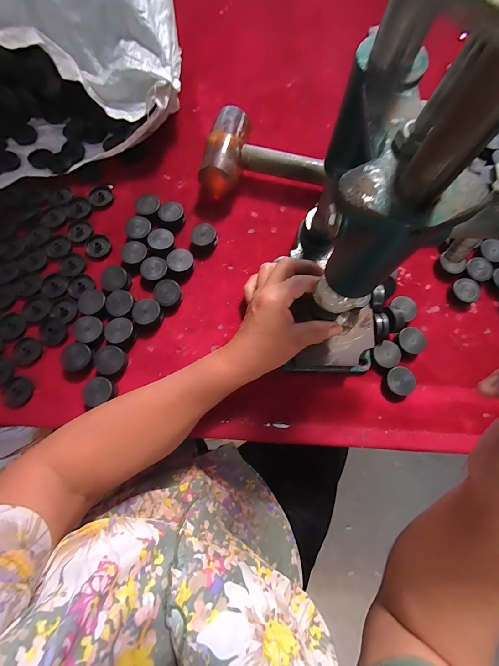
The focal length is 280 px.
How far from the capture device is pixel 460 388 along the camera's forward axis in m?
0.336

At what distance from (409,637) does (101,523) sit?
0.298 metres

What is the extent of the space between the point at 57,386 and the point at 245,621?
0.299 meters

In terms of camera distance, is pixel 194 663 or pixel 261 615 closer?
pixel 194 663

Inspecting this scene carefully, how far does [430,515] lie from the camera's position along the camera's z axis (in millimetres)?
261

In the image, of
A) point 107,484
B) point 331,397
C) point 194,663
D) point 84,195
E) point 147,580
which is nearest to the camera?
point 194,663

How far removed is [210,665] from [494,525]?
0.706ft

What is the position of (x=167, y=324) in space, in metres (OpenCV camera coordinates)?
(-0.104, -0.011, 0.355)

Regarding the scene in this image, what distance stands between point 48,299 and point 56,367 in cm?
8.9

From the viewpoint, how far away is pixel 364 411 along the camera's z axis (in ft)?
1.089

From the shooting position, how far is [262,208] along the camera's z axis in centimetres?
39.5

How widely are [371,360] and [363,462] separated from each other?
79.8 cm

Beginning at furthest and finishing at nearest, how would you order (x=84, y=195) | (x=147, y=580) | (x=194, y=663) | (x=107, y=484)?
1. (x=84, y=195)
2. (x=107, y=484)
3. (x=147, y=580)
4. (x=194, y=663)

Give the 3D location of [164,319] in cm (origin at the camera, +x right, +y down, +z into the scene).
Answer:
(-10.7, -1.7, 35.5)

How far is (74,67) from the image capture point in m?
0.331

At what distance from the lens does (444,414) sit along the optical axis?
32.9 cm

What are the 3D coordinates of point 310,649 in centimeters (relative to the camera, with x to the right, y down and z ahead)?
(5.2, 26.8, 23.8)

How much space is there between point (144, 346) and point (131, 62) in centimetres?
35.3

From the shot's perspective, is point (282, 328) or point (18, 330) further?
point (18, 330)

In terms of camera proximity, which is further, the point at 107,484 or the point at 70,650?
the point at 107,484

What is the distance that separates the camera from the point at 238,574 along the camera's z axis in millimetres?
252

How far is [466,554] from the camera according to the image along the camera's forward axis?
8.49 inches

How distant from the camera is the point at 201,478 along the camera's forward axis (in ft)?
1.201
